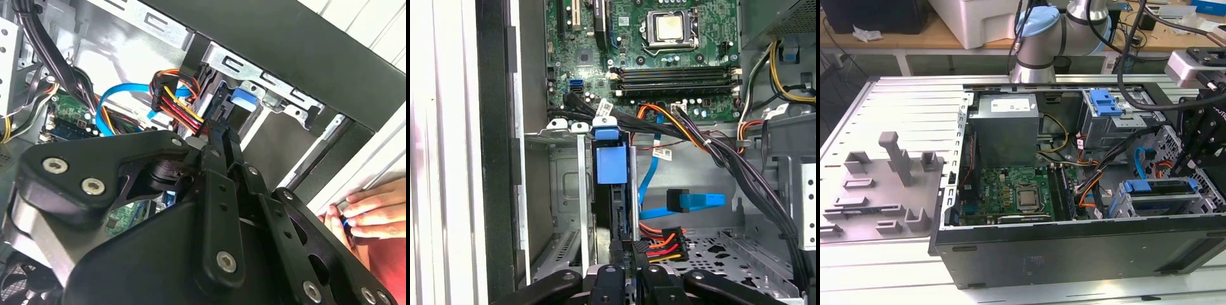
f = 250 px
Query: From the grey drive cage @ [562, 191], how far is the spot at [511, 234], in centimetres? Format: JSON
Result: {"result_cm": 16.8}
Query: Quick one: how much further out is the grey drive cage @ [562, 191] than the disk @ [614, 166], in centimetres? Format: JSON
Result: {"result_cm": 15.3}
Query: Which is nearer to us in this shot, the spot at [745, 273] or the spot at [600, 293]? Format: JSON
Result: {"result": "spot at [600, 293]"}
